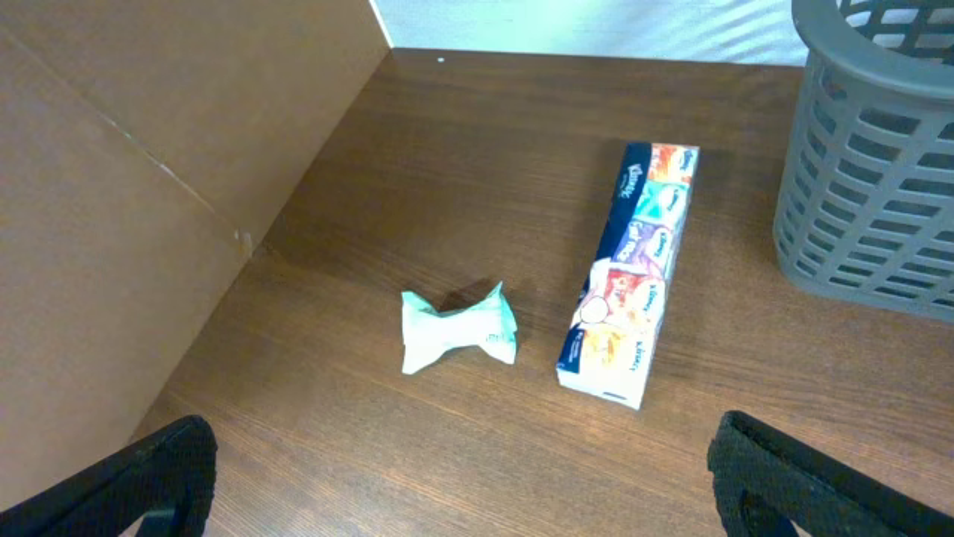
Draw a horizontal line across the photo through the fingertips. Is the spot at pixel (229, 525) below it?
Yes.
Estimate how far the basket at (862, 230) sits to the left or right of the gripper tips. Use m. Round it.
From here, 0.26 m to the right.
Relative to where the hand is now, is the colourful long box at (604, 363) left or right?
Right, that's it.
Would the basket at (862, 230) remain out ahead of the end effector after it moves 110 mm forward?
Yes.
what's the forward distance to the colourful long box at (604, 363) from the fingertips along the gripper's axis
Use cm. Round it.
About 26 cm along the axis.
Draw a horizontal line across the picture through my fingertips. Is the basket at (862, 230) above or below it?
In the picture, the basket at (862, 230) is above the fingertips.
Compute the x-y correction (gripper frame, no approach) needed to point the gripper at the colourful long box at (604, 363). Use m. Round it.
Go 0.11 m to the right and 0.18 m down.
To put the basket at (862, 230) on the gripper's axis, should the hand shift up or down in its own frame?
For pointing at the basket at (862, 230), the required vertical shift in the end effector's frame is down.
